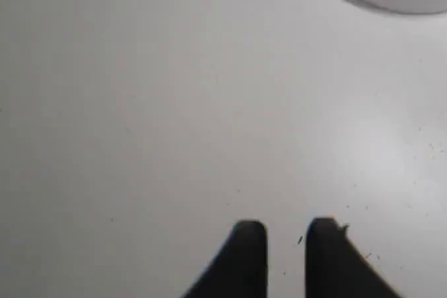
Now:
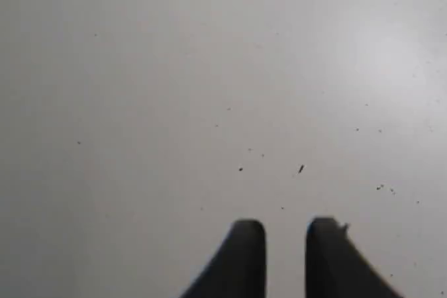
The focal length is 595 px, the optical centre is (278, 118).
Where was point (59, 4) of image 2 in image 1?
[99, 107]
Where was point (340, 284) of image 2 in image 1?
on the gripper
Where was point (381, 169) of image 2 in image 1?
[369, 240]
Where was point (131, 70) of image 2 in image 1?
[157, 159]
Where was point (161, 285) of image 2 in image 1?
out of view
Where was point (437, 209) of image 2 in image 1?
[418, 274]
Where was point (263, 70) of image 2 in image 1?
[267, 158]
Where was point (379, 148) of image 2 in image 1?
[366, 222]
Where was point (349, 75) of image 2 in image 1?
[339, 162]
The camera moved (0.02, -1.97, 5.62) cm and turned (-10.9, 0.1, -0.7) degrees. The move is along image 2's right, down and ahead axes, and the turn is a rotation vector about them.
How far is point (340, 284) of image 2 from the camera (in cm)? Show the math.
Match in image 1: it moves with the camera, so can't triangulate
Depth ≈ 8.9 cm
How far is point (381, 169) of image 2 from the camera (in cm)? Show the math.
Match in image 1: (369, 240)
Lens distortion: small
Corrected for the turn = (369, 240) rotated by (10.9, -0.1, 0.7) degrees = (365, 126)
Shift in y = 126 - 169 = -43 px
Pixels from centre = 126 - 118 = 8 px
Depth = (focal length × move down - pixels from centre × move ahead) / shift = (595 × (-1.97) - 8 × 5.62) / (-43) = (-1172.15 - 44.96) / (-43) = -1217.11 / (-43) = 28.3 cm
